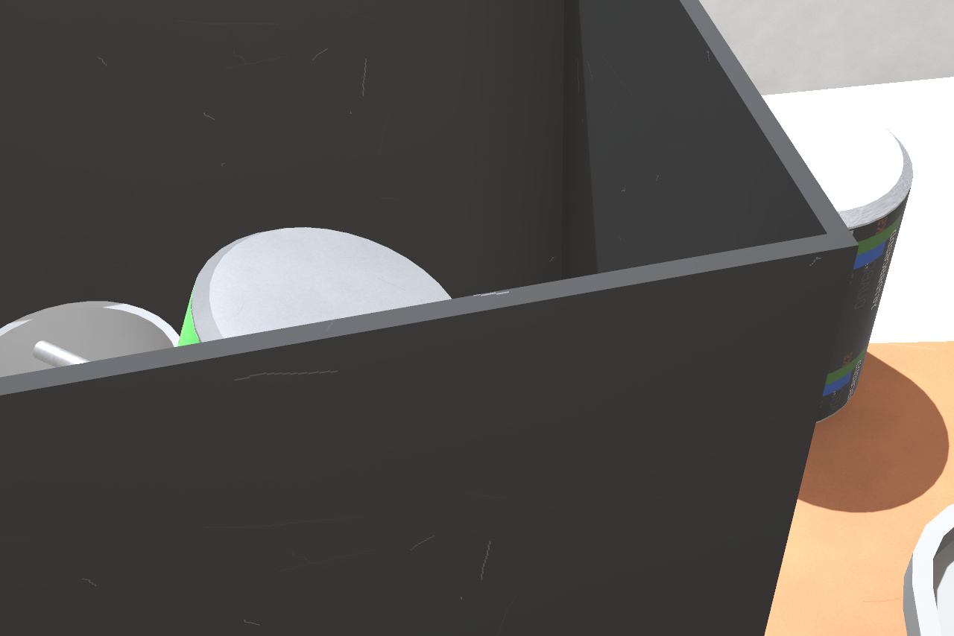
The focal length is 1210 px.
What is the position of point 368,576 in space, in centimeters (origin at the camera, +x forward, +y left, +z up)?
(26.4, 2.4, -5.6)

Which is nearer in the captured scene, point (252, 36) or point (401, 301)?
point (401, 301)

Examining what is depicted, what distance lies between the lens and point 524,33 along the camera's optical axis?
407 mm

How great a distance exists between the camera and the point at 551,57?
416 millimetres

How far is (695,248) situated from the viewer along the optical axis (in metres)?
0.31

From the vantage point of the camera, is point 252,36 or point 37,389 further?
point 252,36

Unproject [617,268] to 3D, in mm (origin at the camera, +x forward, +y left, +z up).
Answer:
(393, -45, 16)

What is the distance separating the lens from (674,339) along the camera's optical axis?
23.0 centimetres

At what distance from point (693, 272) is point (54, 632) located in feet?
0.50

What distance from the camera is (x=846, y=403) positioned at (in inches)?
18.75

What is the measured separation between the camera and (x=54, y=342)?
0.40m

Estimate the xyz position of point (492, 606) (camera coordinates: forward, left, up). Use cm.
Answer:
(28.3, -0.4, -6.7)

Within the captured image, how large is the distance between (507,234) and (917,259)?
7.79 inches

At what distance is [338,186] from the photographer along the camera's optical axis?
17.13 inches

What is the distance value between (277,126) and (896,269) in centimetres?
28.5

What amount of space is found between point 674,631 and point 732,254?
0.13 meters

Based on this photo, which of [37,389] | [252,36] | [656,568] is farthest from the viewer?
[252,36]

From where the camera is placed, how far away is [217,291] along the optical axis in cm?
33.6

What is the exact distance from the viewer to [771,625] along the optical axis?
1.357 ft

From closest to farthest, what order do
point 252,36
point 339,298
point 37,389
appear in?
point 37,389 → point 339,298 → point 252,36

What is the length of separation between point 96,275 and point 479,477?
242mm

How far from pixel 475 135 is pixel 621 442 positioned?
206 millimetres

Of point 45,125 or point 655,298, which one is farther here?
point 45,125
